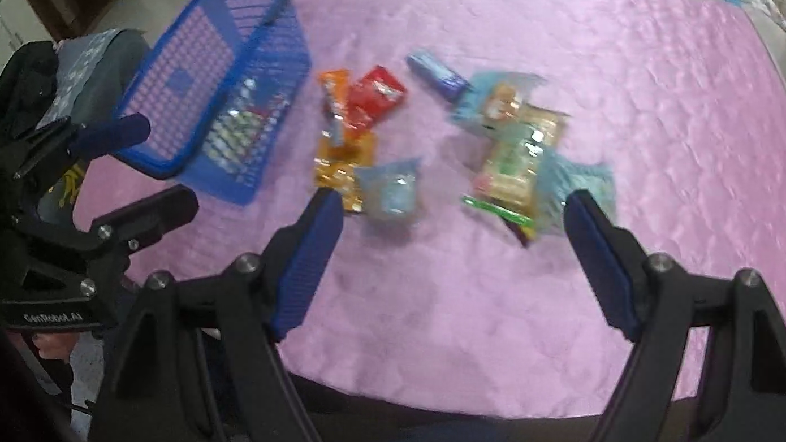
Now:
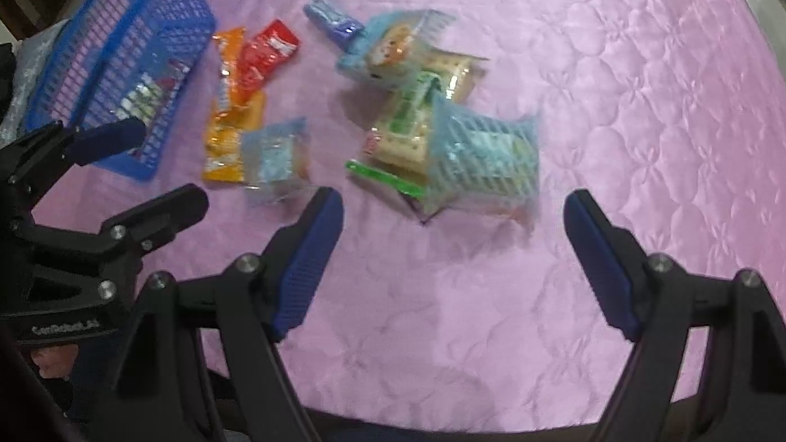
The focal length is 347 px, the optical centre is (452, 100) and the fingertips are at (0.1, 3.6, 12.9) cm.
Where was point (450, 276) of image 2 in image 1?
[545, 288]
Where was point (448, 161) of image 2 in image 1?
[557, 198]
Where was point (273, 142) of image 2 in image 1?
[396, 178]
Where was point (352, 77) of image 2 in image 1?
[461, 125]
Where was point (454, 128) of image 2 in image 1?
[560, 172]
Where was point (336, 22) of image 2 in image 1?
[443, 75]
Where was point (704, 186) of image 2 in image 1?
[732, 218]
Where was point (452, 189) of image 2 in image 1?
[559, 219]
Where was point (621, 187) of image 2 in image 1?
[671, 218]
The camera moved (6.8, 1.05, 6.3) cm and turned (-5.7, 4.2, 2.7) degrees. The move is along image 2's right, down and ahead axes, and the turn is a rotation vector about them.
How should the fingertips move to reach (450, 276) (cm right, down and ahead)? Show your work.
In image 1: (545, 288)
Lens distortion: too large to triangulate
Depth by eye ≈ 21.4 cm
Right of the camera ≈ -0.2 cm
Down from the camera ≈ 12.0 cm
From the fingertips = (right, down, depth) - fingertips = (-0.2, 12.0, 21.4) - (0.1, 3.6, 12.9) = (-0.3, 8.4, 8.5) cm
Between the fingers? no
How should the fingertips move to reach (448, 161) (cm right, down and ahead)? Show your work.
In image 1: (557, 198)
Lens distortion: too large to triangulate
Depth by eye ≈ 20.7 cm
Right of the camera = (x - centre x) × depth / focal length = (448 - 452) × 20.7 / 347 = -0.2 cm
Down from the camera = (y - centre y) × depth / focal length = (161 - 100) × 20.7 / 347 = 3.6 cm
From the fingertips = (right, down, depth) - fingertips = (-0.2, 3.6, 20.7) - (0.1, 3.6, 12.9) = (-0.3, 0.0, 7.8) cm
Between the fingers? no
